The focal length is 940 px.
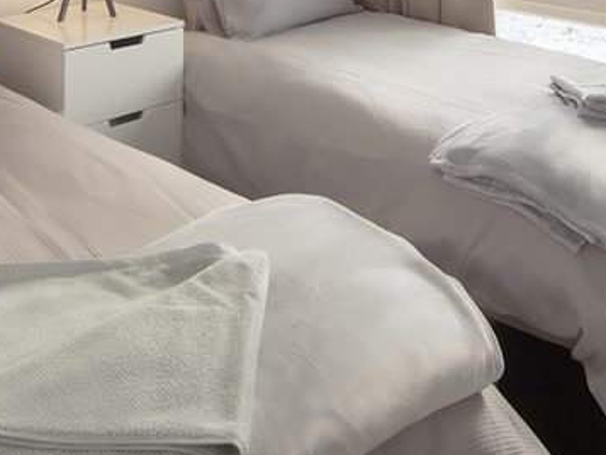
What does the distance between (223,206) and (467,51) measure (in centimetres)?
128

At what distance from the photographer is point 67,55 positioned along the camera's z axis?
251 centimetres

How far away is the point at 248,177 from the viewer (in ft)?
8.51

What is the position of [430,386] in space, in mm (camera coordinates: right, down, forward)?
(159, 198, 1192)

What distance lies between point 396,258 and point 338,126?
3.11 ft

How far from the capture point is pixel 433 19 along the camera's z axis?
317 cm

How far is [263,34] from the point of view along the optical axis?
2946 mm

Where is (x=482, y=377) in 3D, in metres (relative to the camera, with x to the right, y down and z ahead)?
(0.24, 0.20, 1.27)

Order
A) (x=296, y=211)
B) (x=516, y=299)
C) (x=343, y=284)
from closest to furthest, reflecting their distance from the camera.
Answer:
1. (x=343, y=284)
2. (x=296, y=211)
3. (x=516, y=299)

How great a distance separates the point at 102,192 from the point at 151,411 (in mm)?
899

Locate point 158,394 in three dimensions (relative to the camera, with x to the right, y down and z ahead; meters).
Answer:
(-0.15, 0.17, 0.98)

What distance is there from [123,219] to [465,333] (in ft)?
2.23

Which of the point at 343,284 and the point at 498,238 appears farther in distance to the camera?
the point at 498,238

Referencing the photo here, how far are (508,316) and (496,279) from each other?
0.25 feet

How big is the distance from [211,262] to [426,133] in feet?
3.27

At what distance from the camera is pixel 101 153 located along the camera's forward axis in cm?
198

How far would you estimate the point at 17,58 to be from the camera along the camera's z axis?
2686 millimetres

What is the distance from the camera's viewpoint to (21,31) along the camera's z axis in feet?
8.64

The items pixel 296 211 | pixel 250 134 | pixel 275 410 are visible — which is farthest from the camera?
pixel 250 134

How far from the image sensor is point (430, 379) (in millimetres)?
1196

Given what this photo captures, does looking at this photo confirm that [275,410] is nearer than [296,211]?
Yes

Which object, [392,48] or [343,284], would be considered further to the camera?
[392,48]

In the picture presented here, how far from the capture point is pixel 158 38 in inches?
107
